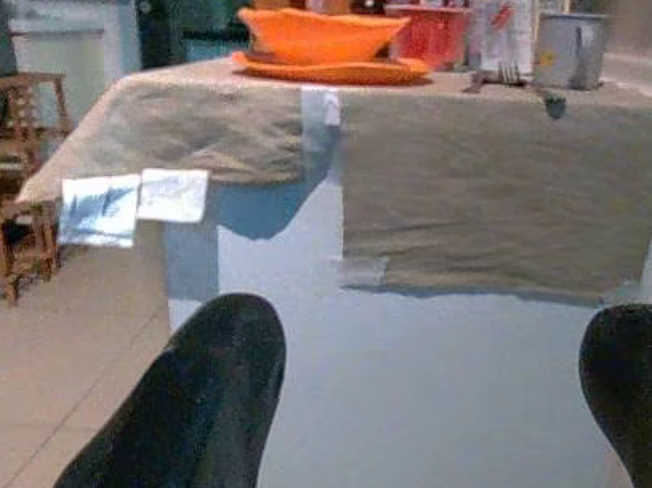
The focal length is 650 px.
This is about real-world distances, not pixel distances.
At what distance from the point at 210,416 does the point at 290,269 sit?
610 millimetres

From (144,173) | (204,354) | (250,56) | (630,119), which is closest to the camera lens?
(204,354)

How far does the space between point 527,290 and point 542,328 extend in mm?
49

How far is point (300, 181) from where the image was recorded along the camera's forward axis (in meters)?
0.641

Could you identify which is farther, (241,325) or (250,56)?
(250,56)

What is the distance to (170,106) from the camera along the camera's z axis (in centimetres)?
62.8

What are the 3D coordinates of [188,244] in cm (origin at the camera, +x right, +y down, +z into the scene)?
(-13.7, 0.1, 68.6)

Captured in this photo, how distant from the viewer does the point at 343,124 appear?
0.612 metres

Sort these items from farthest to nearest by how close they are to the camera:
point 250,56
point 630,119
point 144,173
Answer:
1. point 250,56
2. point 144,173
3. point 630,119

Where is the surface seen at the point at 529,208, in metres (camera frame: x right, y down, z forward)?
(0.196, -0.034, 0.617)

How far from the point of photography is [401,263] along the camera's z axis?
0.658 meters

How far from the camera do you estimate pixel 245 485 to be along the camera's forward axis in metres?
0.082

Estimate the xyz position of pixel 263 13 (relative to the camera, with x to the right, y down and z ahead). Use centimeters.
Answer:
(-5.9, -23.0, 68.4)

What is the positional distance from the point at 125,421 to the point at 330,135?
1.853 feet

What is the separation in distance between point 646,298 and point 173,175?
48.3cm

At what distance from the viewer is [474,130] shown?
0.599 metres

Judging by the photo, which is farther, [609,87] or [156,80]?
[609,87]

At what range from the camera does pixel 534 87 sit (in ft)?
2.248

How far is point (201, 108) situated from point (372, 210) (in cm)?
18.4

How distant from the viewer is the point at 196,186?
0.635 metres

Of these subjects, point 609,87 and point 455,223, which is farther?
point 609,87

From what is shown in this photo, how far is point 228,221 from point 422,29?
1.273 ft

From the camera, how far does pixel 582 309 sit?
0.650 meters
